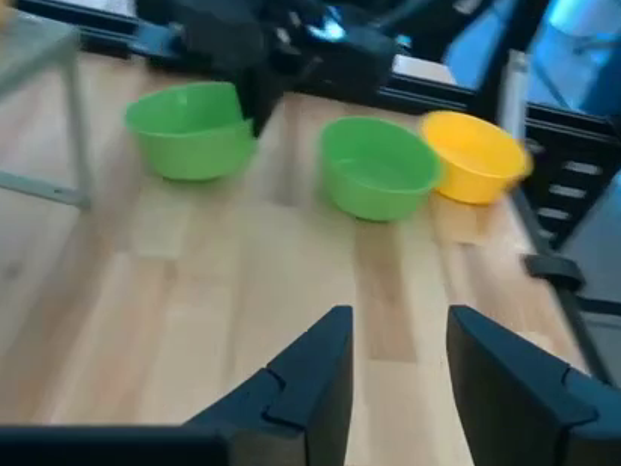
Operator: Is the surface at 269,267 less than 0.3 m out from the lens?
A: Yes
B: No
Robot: B
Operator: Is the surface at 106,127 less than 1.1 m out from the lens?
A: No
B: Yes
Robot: B
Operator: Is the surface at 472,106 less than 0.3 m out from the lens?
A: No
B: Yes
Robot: A
